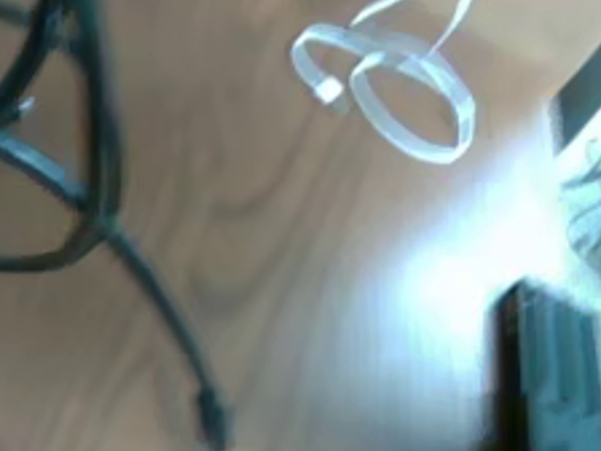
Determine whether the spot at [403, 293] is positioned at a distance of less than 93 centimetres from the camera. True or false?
True
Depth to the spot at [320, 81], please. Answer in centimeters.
69.8 centimetres
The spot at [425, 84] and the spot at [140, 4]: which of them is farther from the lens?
The spot at [425, 84]
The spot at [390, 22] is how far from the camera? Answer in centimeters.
82.7 centimetres
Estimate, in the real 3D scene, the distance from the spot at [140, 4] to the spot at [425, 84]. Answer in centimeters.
25.6 centimetres
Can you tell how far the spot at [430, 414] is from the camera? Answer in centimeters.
50.4 centimetres
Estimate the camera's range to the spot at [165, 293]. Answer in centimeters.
46.6 centimetres
